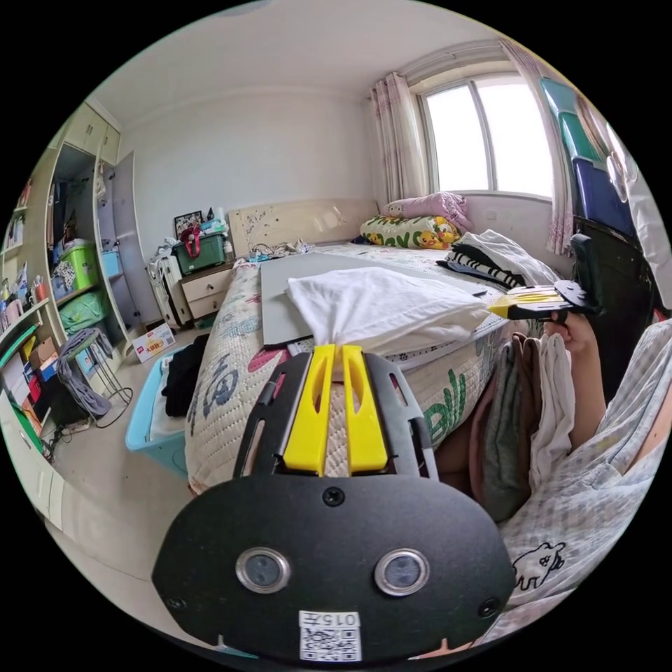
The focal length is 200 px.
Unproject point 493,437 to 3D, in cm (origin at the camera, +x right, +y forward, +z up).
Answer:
(40.6, 38.0, -24.7)

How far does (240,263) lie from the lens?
235.5 cm

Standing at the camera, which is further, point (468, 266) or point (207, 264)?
point (207, 264)

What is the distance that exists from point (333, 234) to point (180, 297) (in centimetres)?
276.9

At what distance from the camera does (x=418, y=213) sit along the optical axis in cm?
211.7

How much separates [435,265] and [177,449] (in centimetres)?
155.8

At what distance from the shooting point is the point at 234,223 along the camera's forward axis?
2.629m

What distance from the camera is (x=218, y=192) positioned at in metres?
2.337

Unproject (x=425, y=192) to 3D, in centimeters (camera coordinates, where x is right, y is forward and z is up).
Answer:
(146.1, 250.1, 248.9)

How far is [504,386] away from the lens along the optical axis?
40.2cm

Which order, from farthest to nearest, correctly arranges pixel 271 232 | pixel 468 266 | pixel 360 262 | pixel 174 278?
pixel 271 232, pixel 174 278, pixel 360 262, pixel 468 266

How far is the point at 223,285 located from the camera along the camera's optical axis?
91.75 inches

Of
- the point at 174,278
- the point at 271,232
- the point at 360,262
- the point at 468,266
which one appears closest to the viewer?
the point at 468,266

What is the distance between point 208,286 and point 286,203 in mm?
1950

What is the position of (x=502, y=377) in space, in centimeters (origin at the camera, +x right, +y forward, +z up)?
(44.0, 40.7, -9.2)

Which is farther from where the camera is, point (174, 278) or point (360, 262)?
point (174, 278)

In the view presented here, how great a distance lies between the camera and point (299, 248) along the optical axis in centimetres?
253.8

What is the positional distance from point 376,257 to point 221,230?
2.458 m

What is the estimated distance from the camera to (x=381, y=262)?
3.852 feet

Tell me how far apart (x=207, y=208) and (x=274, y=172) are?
1.289m

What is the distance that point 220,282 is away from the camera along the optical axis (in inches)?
90.06

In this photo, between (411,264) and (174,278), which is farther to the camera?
(174,278)

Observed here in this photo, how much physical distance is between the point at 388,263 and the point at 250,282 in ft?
2.809
